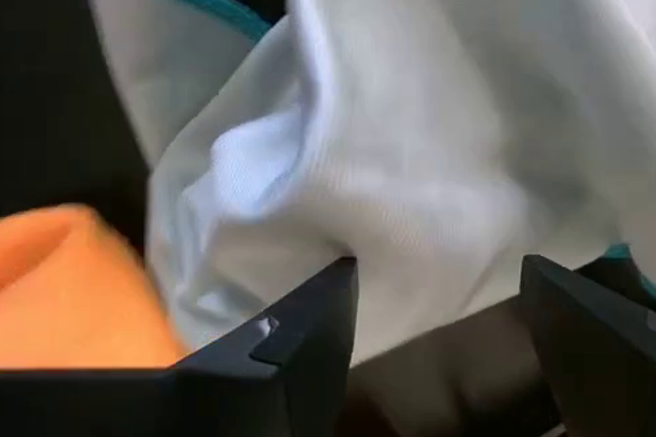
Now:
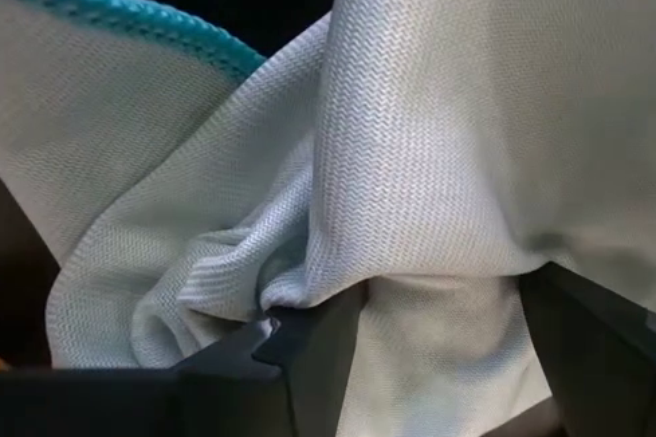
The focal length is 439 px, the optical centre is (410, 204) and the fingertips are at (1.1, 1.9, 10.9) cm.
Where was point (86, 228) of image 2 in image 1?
[166, 147]
